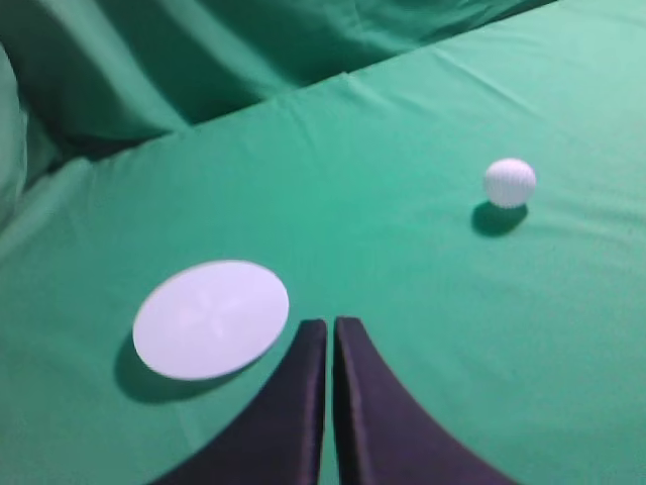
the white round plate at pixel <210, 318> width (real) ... 4.6 inches
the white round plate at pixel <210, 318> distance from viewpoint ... 15.1 inches
